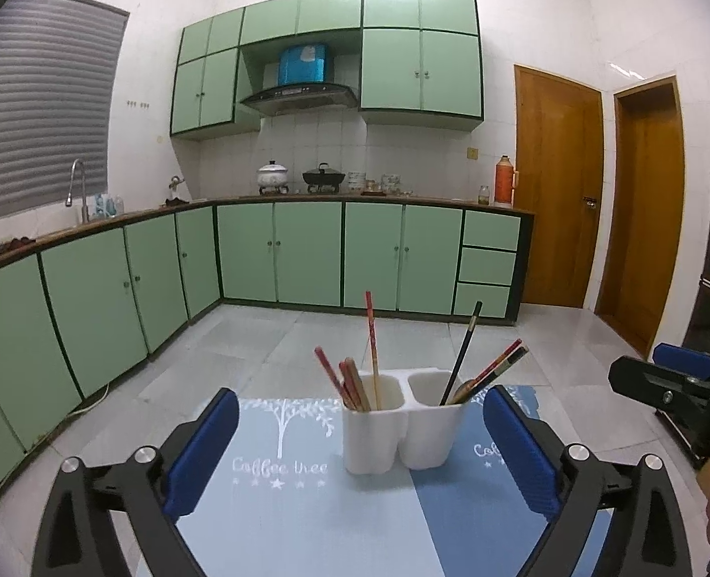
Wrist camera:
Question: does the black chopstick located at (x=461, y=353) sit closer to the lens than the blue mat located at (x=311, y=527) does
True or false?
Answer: false

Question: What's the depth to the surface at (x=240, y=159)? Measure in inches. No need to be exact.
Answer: about 94 in

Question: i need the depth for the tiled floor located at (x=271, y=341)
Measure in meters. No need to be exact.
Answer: about 1.71 m

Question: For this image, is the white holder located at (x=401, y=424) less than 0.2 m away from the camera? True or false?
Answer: false

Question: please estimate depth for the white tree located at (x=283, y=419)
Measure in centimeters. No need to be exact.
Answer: about 44 cm

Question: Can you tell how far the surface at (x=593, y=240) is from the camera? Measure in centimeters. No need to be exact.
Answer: about 210 cm

